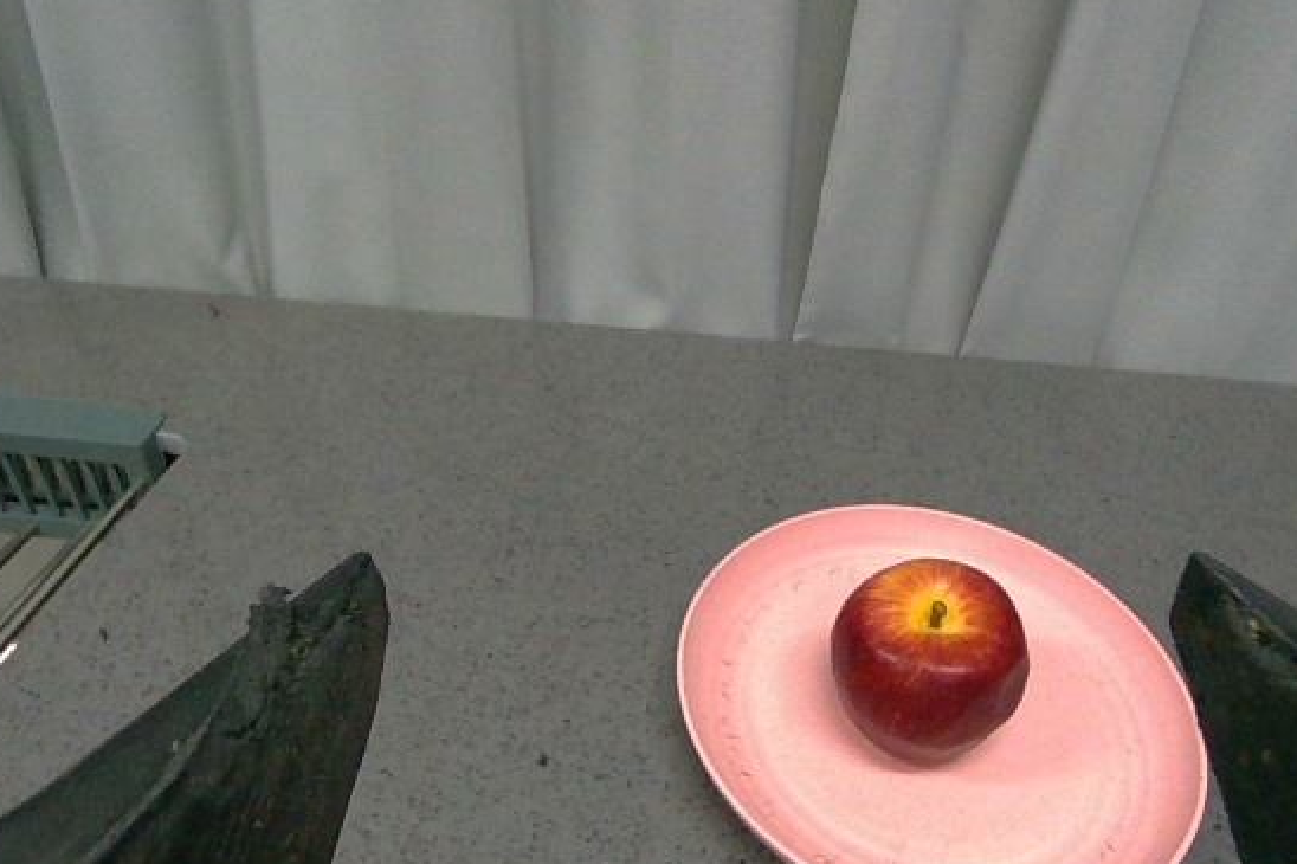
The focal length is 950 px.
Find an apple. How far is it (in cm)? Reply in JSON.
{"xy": [926, 654], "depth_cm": 37.1}
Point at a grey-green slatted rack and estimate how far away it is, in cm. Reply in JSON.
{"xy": [34, 481], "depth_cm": 61.0}
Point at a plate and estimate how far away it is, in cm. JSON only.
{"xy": [1063, 779], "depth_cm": 40.1}
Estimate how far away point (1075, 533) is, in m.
0.551
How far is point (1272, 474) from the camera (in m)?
0.612
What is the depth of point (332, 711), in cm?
8.5
